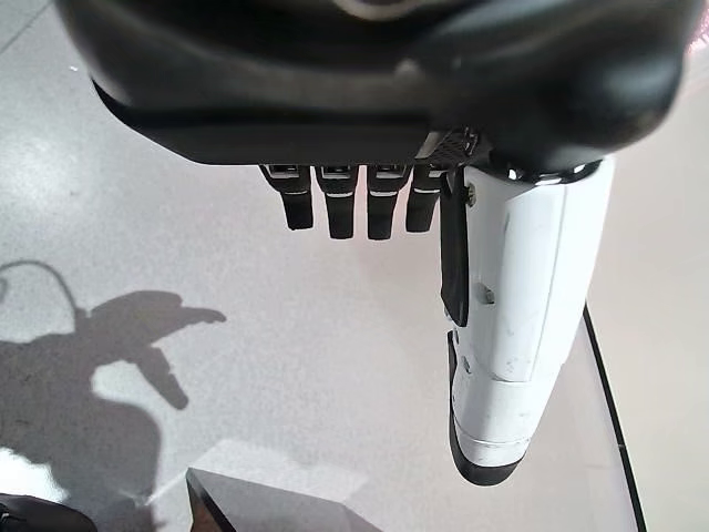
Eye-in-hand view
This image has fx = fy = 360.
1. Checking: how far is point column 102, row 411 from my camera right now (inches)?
17.8 in
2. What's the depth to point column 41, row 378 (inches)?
16.9 in
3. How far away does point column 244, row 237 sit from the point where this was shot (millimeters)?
650 mm
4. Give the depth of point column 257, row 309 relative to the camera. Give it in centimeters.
62.1 cm
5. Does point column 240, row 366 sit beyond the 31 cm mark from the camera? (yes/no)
yes
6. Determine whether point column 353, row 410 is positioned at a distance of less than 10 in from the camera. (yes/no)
no
